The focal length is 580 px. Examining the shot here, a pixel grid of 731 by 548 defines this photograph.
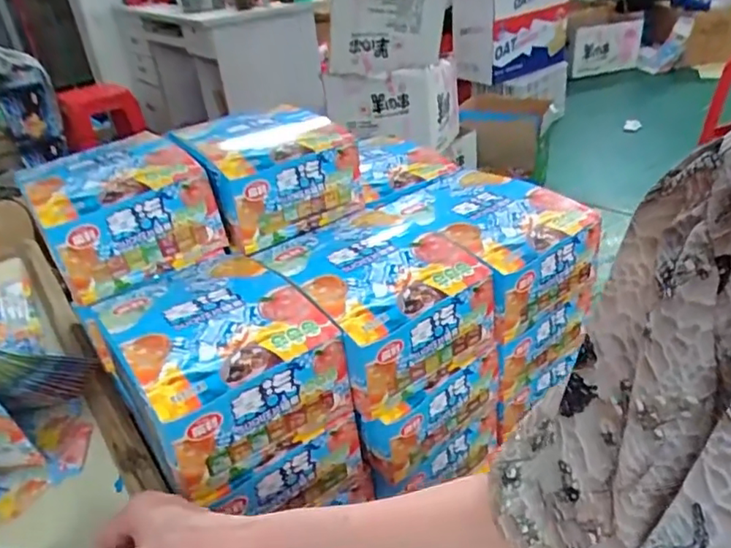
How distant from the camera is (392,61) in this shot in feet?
5.915

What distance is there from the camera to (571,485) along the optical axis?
28.8 cm

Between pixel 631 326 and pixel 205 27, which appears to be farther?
pixel 205 27

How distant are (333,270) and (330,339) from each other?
89 mm

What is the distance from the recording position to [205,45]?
2.650m

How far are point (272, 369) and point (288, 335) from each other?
3.7cm

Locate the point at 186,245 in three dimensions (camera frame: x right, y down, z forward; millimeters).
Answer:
(-181, -29, 592)

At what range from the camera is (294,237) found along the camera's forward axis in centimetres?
62.6

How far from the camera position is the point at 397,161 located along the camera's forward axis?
0.771 m

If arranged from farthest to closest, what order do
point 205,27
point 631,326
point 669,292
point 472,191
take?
point 205,27
point 472,191
point 631,326
point 669,292

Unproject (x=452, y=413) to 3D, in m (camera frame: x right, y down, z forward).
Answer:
(0.086, 0.137, 0.568)

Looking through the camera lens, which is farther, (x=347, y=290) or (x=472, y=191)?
(x=472, y=191)

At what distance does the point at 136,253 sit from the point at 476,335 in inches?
13.28

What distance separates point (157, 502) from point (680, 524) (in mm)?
311

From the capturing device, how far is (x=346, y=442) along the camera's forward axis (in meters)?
0.527

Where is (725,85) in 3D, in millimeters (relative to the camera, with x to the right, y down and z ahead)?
(1313, -689, 2073)

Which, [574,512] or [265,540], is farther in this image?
[265,540]

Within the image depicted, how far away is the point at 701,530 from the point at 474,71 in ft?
8.948

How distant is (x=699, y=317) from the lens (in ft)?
0.687

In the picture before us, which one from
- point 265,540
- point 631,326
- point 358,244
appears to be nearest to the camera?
point 631,326

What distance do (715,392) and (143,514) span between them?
13.18 inches

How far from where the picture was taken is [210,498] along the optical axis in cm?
45.9

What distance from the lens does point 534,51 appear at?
2.616 m
